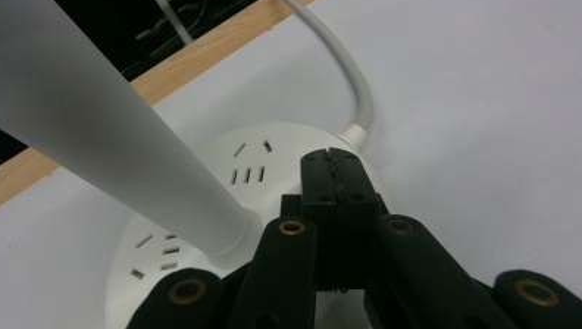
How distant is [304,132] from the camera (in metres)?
0.139

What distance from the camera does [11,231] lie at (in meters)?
0.224

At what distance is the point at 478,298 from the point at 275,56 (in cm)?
21.3

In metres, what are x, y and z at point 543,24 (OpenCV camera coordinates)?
(0.135, -0.075, 0.168)

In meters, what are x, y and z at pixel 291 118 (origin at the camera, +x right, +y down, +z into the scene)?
(0.001, -0.028, 0.191)

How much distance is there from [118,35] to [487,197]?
173.0 centimetres

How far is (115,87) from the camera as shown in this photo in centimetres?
6.5

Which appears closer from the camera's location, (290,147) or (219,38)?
(290,147)

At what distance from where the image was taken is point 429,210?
0.133m

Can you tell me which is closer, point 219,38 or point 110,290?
point 110,290

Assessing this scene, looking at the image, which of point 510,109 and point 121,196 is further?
point 510,109

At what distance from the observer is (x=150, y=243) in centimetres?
13.3

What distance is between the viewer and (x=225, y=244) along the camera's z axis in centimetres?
10.0

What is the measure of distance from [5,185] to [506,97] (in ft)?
1.215

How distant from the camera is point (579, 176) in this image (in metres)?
0.121

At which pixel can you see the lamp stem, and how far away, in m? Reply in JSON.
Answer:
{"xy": [96, 128], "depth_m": 0.064}

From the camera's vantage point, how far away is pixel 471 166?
137 millimetres
